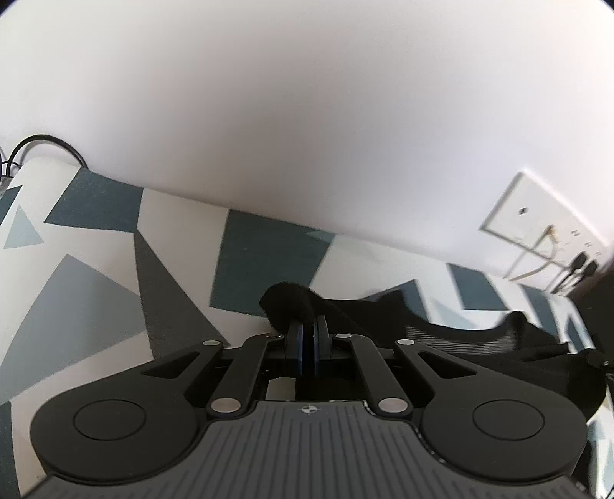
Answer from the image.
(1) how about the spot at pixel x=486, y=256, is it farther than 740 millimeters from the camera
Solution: No.
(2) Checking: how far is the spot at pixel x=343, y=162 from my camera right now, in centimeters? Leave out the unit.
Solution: 26.3
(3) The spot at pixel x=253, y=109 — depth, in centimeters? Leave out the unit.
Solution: 22.7
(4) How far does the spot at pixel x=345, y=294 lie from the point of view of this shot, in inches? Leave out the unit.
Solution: 9.3
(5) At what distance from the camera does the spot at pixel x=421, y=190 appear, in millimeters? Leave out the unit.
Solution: 281
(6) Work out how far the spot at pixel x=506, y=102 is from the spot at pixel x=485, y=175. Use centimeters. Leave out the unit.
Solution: 8.7
